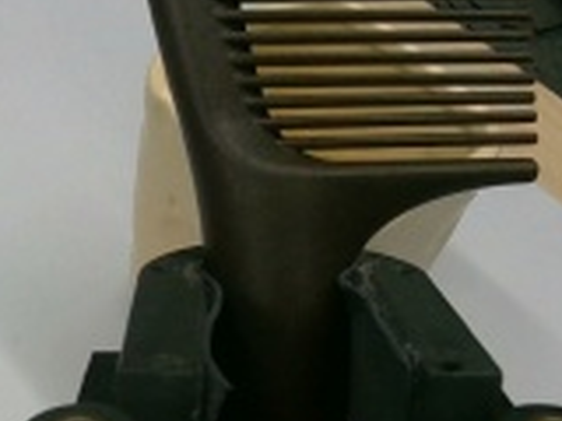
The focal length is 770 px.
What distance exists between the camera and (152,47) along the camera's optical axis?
38.4 centimetres

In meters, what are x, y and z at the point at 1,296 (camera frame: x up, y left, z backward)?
(-0.032, 0.105, -0.277)

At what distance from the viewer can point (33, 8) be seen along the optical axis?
0.386 metres

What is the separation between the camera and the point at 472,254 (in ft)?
1.108

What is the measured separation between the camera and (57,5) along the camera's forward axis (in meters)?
0.391

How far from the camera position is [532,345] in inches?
12.31

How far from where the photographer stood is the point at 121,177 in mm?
326

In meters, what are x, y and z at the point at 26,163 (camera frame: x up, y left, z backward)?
(0.020, 0.109, -0.320)

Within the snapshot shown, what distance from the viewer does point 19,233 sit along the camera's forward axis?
0.297m

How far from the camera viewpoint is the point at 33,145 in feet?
1.075

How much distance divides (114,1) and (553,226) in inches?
9.62

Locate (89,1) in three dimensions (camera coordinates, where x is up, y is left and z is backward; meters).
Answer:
(0.108, 0.100, -0.398)

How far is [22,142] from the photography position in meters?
0.328
